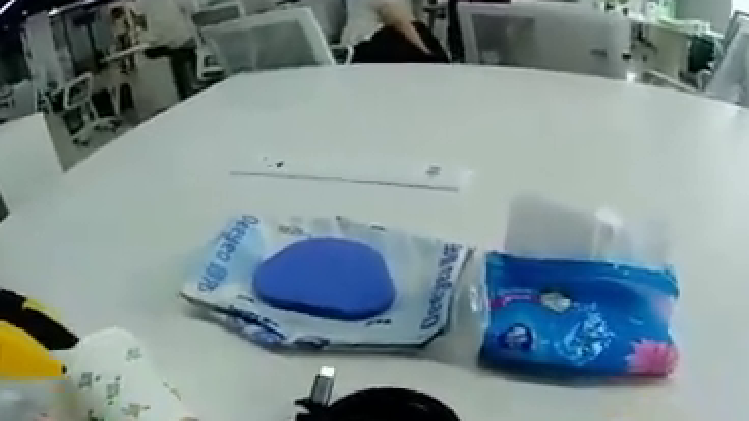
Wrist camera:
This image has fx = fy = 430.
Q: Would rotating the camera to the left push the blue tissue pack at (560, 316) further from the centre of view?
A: Yes
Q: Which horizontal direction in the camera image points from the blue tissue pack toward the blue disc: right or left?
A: Left
